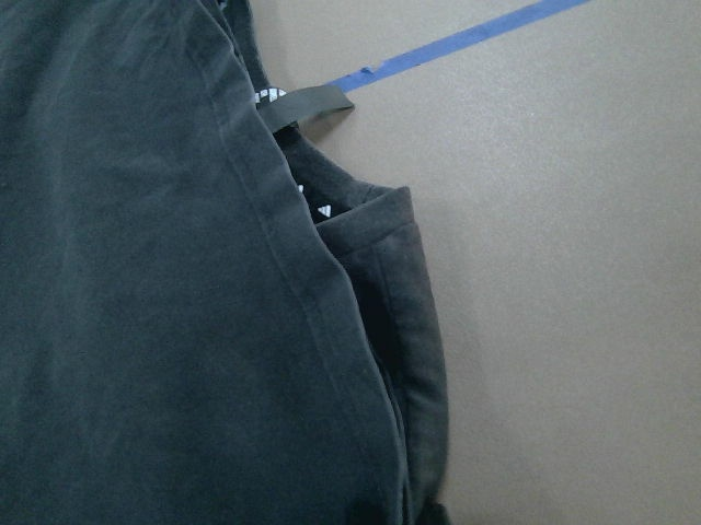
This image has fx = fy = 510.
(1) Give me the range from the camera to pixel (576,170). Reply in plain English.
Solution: Pixel (576,170) sits about 19.1 cm away.
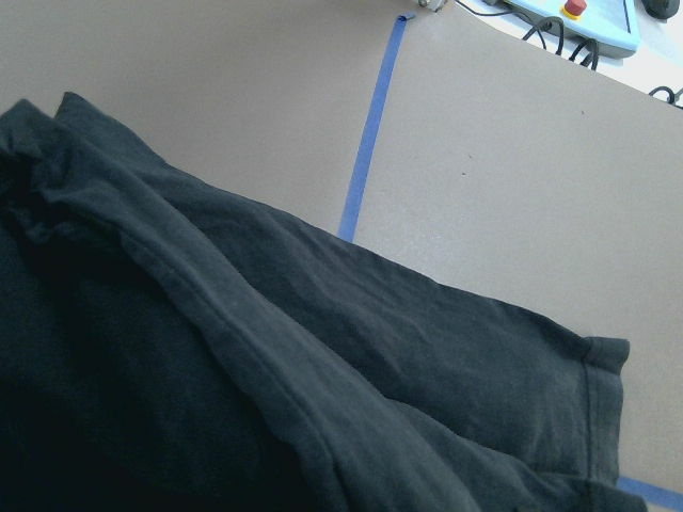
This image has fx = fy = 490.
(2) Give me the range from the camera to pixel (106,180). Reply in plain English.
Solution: Pixel (106,180) sits about 20.5 cm away.
